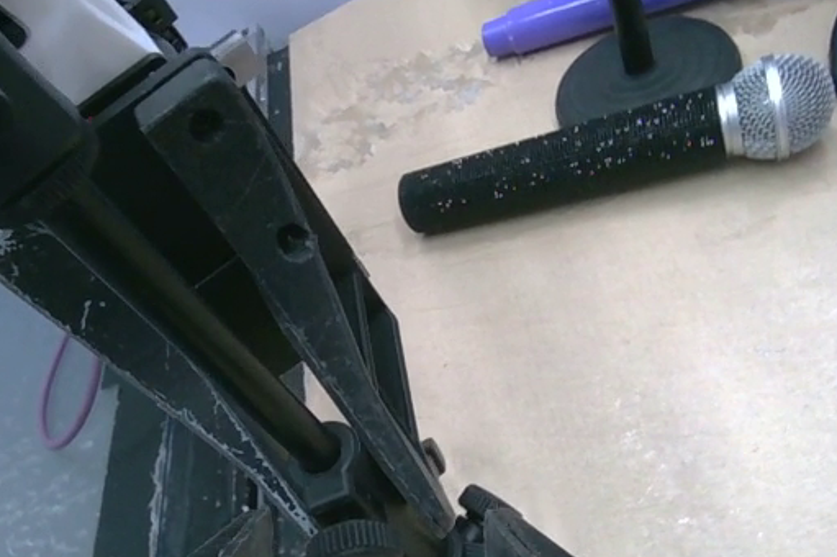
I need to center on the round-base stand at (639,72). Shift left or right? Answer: Right.
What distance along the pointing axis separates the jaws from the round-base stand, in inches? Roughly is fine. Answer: 13 inches.
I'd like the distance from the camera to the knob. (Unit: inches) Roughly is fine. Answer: 6 inches.
